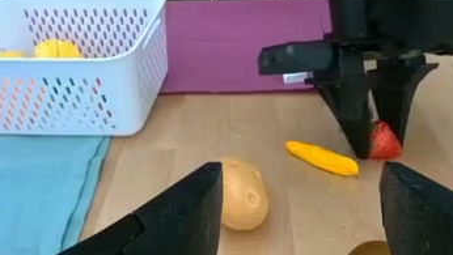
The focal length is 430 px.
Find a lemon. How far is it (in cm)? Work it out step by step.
Position in the image: (66, 46)
Edges: (34, 49), (77, 49)
Size in the image = 77 - 34 = 43 px
Physical size ≈ 4.1 cm
Distance = focal length * physical size / size in the image = 430 * 4.1 / 43 = 41.0 cm
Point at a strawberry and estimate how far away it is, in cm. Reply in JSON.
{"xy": [385, 147], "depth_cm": 33.9}
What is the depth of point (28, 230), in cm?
29.2
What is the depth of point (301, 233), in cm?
29.3
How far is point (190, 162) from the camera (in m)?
0.351
